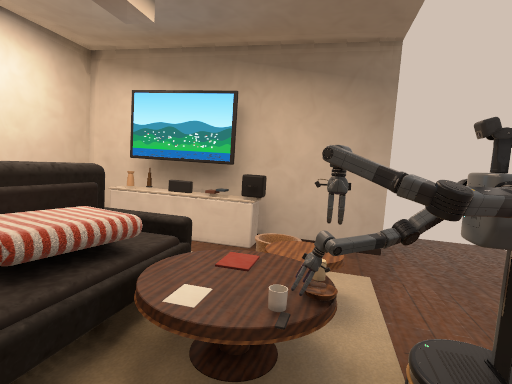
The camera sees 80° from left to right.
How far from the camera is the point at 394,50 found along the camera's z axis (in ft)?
12.966

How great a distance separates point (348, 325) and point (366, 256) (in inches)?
80.49

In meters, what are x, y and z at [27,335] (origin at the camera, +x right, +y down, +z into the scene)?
(-0.896, 0.563, 1.194)

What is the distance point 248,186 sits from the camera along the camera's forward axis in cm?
397.1

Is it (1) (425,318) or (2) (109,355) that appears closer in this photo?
(2) (109,355)

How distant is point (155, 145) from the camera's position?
4492 mm

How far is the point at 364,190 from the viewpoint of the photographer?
4.166m

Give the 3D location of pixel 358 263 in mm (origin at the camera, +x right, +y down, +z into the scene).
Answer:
(1256, 876, 3730)

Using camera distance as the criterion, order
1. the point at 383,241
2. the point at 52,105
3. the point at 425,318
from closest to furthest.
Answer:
the point at 383,241, the point at 425,318, the point at 52,105

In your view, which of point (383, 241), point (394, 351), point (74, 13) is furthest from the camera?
point (74, 13)

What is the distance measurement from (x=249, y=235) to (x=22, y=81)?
3627 mm

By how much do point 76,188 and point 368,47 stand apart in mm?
3822

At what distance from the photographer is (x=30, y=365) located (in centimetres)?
121.6

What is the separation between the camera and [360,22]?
3512 mm

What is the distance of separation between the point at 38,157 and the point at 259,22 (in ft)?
11.699

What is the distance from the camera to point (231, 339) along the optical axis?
121.8 cm

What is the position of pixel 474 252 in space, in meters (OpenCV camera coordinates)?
(3.358, 0.930, 4.679)

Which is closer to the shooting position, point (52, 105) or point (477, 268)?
point (477, 268)

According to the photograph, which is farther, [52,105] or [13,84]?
[52,105]

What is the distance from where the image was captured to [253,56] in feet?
14.466

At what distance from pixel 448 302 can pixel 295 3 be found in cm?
328.8

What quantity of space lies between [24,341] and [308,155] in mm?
3707

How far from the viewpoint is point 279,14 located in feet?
11.325
